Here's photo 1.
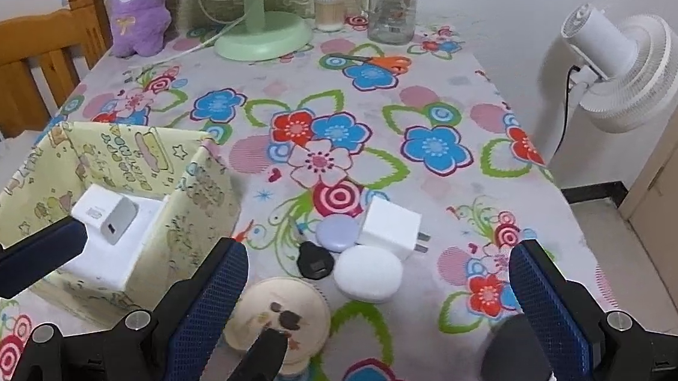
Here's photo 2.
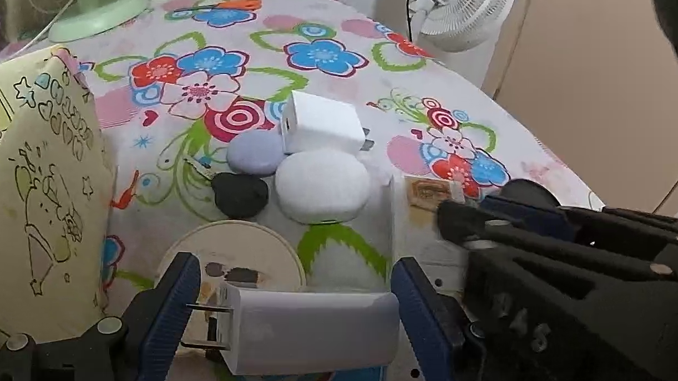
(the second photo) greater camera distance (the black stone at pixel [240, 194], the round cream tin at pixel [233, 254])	The black stone
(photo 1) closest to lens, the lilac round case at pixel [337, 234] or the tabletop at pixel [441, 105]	The lilac round case
